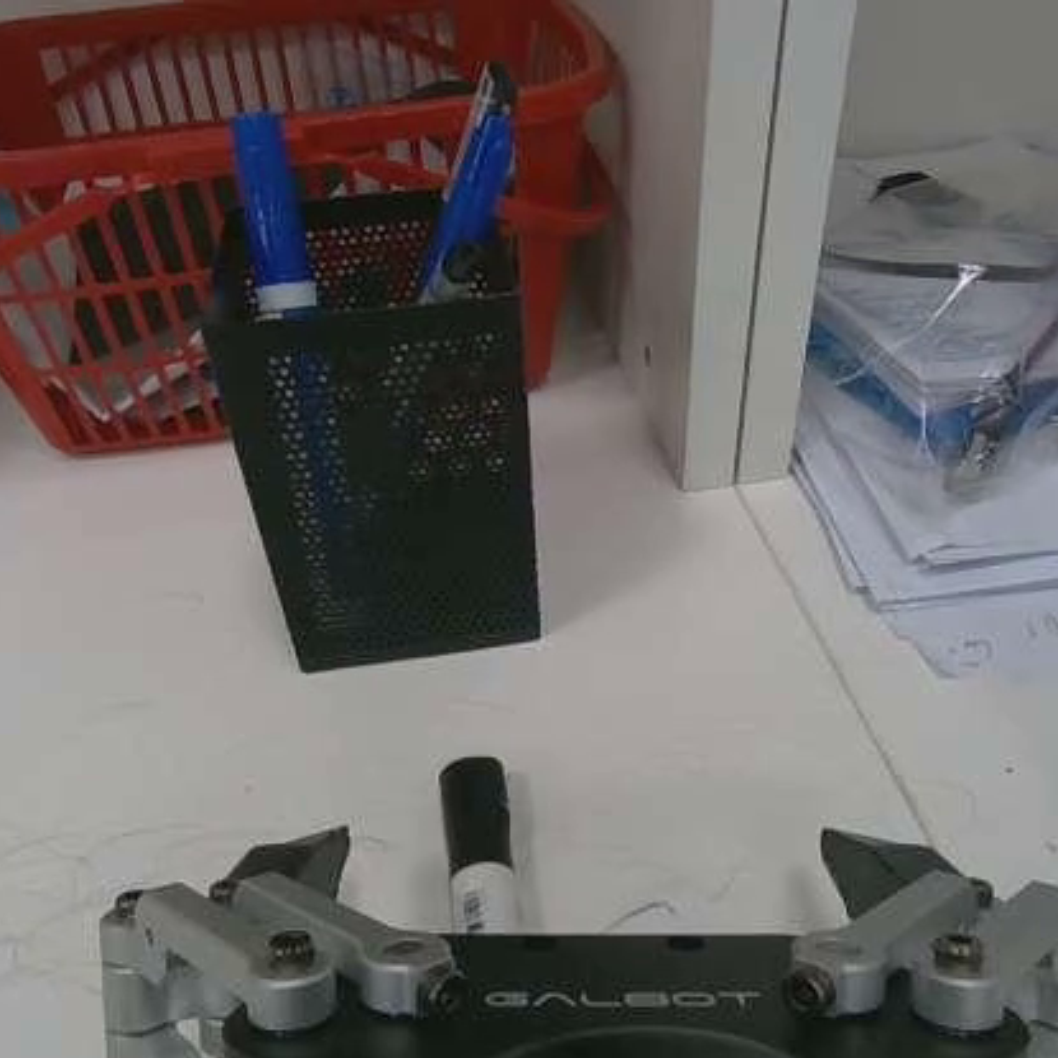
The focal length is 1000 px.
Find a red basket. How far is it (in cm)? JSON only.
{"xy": [44, 159], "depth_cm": 28.5}
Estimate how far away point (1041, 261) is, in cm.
33.6
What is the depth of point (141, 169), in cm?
29.0
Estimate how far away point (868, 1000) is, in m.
0.122
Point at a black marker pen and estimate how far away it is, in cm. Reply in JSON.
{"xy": [475, 783], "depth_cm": 24.3}
